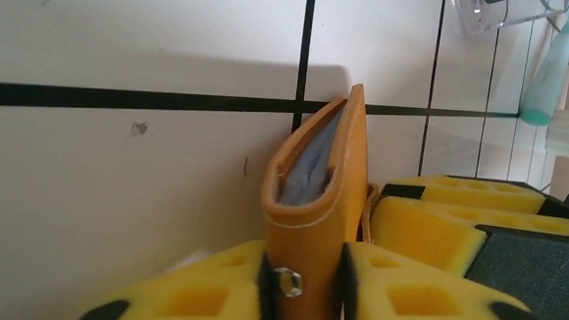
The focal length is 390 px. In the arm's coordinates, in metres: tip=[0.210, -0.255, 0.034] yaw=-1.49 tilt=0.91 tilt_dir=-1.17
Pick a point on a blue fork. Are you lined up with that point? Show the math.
Blue fork: pixel (539, 103)
Going straight down, the gripper lands at: (237, 226)
Gap right in the image ≈ 0.326 m
Gap up in the image ≈ -0.005 m, ignoring height (the point only appears above the landing spot because of the viewpoint)
Image right, in the arm's axes = (cos(yaw), sin(yaw)) = (cos(-1.49), sin(-1.49)) = (0.081, -0.997)
Image up, in the arm's axes = (-sin(yaw), cos(yaw)) = (0.997, 0.081)
Move = gap right × image right + gap up × image up = 0.326 × (0.081, -0.997) + (-0.005) × (0.997, 0.081) = (0.021, -0.325) m
Target = tip + move = (0.210, -0.255) + (0.021, -0.325) = (0.231, -0.580) m
Distance to move = √(0.021² + (-0.325)²) = 0.326 m
Lined up (within 0.02 m)? 0.326 ≥ 0.02, so no
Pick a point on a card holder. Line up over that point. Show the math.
Card holder: pixel (315, 236)
Going straight down, the gripper lands at: (237, 226)
Gap right in the image ≈ -0.015 m, ignoring height (the point only appears right of the landing spot because of the viewpoint)
Gap up in the image ≈ 0.017 m, ignoring height (the point only appears below the landing spot because of the viewpoint)
Image right, in the arm's axes = (cos(yaw), sin(yaw)) = (cos(-1.49), sin(-1.49)) = (0.081, -0.997)
Image up, in the arm's axes = (-sin(yaw), cos(yaw)) = (0.997, 0.081)
Move = gap right × image right + gap up × image up = -0.015 × (0.081, -0.997) + 0.017 × (0.997, 0.081) = (0.016, 0.016) m
Target = tip + move = (0.210, -0.255) + (0.016, 0.016) = (0.226, -0.239) m
Distance to move = √(0.016² + 0.016²) = 0.023 m
Lined up already (within 0.02 m)? 0.023 ≥ 0.02, so no
